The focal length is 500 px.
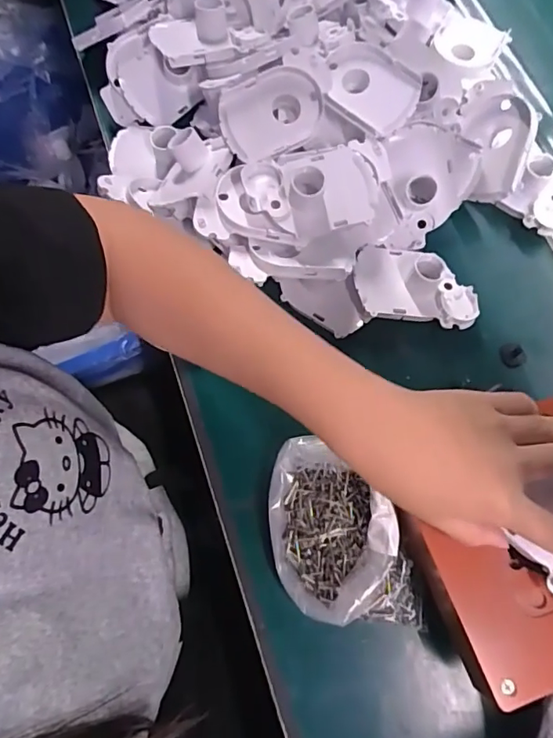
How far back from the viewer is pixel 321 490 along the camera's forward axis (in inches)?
14.86

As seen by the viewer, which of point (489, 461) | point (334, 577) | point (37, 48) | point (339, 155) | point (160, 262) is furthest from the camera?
point (37, 48)

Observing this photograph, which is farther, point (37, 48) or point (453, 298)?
point (37, 48)

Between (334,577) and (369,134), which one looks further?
(369,134)

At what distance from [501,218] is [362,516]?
0.296 metres

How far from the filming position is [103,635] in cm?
29.4

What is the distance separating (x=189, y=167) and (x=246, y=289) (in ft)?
0.609

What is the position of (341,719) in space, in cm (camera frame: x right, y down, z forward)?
(4.5, 24.1, 34.8)

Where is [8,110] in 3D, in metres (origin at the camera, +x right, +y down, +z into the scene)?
(-0.380, -0.367, 0.715)

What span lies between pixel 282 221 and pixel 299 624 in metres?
0.298

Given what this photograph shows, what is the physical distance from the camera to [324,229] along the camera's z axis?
403 mm

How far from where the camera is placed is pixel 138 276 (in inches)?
11.85

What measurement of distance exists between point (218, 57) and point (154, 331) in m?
0.288

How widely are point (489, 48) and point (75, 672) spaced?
598mm

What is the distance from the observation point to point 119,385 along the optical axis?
606 mm

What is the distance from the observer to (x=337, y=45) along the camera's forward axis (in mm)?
443

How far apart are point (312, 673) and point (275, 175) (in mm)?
370

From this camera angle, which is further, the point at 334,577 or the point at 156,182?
the point at 156,182

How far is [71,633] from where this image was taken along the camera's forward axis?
279 mm

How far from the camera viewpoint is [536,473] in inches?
10.73

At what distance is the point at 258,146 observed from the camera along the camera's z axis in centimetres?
42.1

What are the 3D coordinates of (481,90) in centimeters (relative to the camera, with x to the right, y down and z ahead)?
(18.1, -24.6, 44.7)

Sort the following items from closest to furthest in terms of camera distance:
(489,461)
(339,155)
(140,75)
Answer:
(489,461), (339,155), (140,75)
